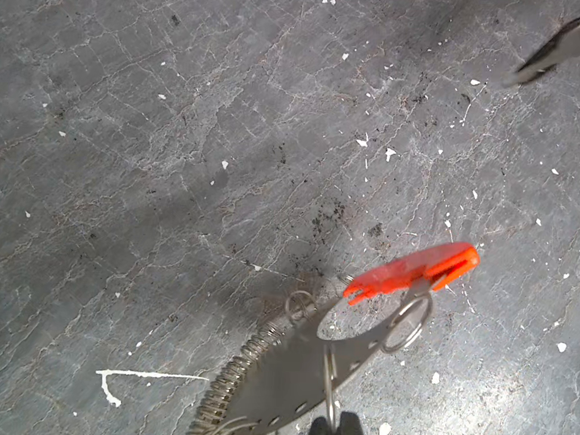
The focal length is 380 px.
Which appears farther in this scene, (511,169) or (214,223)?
(511,169)

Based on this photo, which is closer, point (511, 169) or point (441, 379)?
point (441, 379)

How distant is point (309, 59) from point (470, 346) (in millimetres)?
255

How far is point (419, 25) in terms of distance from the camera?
344mm

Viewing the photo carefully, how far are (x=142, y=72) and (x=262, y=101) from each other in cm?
9.3

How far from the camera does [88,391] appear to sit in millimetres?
260

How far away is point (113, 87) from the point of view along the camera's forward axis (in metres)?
0.309

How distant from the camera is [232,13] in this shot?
332mm

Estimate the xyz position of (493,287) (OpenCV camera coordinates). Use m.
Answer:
(0.167, 0.053, 0.291)

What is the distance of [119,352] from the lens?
0.873 feet

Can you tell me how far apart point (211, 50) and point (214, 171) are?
9.7cm

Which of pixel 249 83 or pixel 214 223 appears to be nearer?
pixel 214 223

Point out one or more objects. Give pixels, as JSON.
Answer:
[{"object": "thin silver ring", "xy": [327, 384]}]

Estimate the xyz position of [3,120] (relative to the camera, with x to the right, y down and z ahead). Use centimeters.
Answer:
(-19.9, -6.4, 29.8)

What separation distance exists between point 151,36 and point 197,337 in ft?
0.728

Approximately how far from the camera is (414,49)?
1.107 feet

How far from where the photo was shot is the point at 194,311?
10.81 inches

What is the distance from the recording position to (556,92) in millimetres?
339
